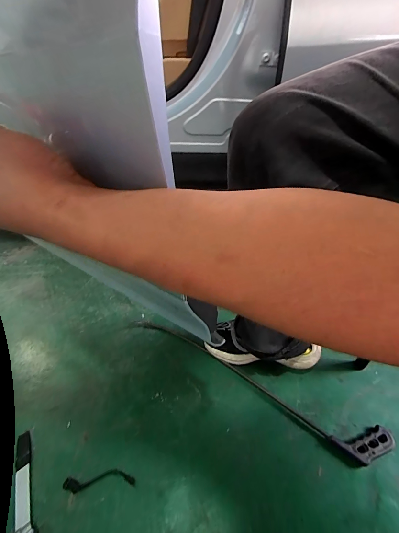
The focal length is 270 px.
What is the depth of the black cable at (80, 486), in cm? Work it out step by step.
Endpoints: (62, 486), (134, 477)
Real size: about 13.6 cm
Apparent size = sqrt((134 - 62)^2 + (486 - 477)^2) = 73 px
Depth = focal length * real size / apparent size = 270 * 13.6 / 73 = 50.3 cm
